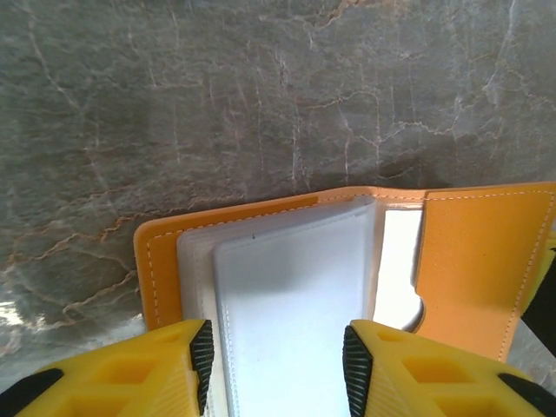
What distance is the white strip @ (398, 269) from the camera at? Approx. 13.9cm
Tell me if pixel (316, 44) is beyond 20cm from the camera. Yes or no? No
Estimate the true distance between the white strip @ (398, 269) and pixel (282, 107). Approx. 8.2cm
